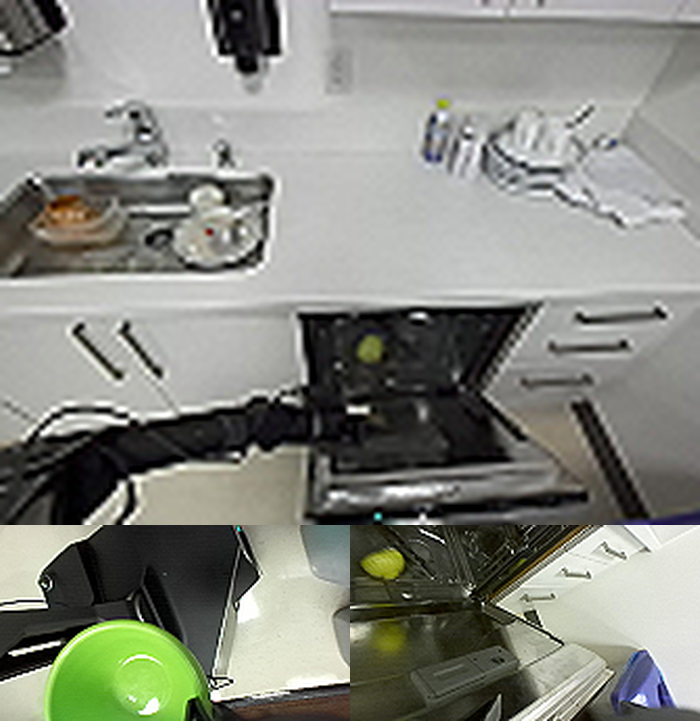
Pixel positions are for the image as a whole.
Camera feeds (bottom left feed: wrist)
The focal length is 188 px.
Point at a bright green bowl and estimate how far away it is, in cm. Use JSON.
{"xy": [125, 676], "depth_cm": 19.0}
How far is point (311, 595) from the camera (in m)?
0.60
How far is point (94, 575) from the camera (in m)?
0.58
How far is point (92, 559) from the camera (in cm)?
59.2
